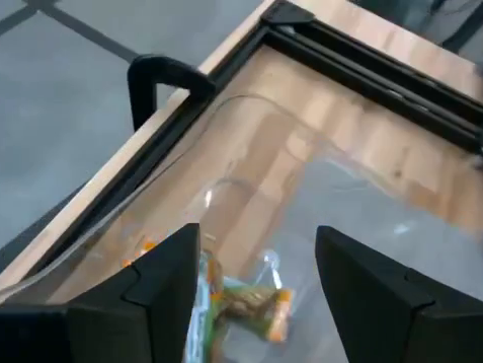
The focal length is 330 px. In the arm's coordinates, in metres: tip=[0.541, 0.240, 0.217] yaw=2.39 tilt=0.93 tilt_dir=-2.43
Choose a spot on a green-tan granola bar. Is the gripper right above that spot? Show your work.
Green-tan granola bar: at (247, 298)
Where the gripper would land: (216, 332)
Gap right in the image ≈ 0.023 m
Gap up in the image ≈ 0.023 m
Image right, in the arm's axes = (cos(yaw), sin(yaw)) = (cos(2.39), sin(2.39)) = (-0.731, 0.683)
Image up, in the arm's axes = (-sin(yaw), cos(yaw)) = (-0.683, -0.731)
Move = gap right × image right + gap up × image up = 0.023 × (-0.731, 0.683) + 0.023 × (-0.683, -0.731) = (-0.033, -0.001) m
Goal = tip + move = (0.541, 0.240) + (-0.033, -0.001) = (0.508, 0.239) m
Distance to move = √((-0.033)² + (-0.001)²) = 0.033 m
Lined up (within 0.02 m)? 0.033 ≥ 0.02, so no
